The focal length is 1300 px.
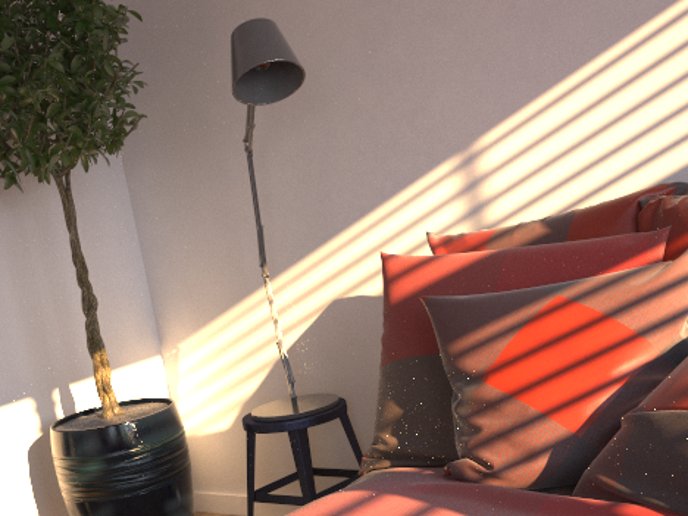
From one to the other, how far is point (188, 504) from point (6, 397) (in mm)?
730

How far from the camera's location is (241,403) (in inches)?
182

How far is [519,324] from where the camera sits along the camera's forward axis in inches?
114

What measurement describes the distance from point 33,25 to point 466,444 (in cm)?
220

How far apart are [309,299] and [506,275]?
127cm

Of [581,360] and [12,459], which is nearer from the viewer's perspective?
[581,360]

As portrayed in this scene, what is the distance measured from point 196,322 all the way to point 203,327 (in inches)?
1.5

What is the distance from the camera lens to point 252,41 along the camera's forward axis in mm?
3386

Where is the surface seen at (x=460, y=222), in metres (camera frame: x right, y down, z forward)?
(0.34, -0.10, 3.86)

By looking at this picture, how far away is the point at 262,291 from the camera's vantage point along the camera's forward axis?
4.45m

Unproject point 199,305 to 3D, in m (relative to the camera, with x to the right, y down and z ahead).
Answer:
(-0.52, 0.17, 4.66)

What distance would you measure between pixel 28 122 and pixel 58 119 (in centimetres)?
25

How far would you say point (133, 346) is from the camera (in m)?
4.75

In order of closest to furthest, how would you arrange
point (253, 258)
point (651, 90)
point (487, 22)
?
point (651, 90) < point (487, 22) < point (253, 258)

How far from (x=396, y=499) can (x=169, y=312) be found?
228 cm

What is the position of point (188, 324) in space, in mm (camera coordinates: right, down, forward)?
(-563, 240, 4723)

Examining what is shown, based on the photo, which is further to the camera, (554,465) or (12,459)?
(12,459)

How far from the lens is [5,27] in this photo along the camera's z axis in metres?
3.91

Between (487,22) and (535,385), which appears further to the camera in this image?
(487,22)

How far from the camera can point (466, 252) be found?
3.52 m

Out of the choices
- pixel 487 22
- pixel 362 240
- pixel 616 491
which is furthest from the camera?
pixel 362 240

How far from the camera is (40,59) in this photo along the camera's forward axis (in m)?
3.72

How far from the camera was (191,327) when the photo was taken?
4.72 m
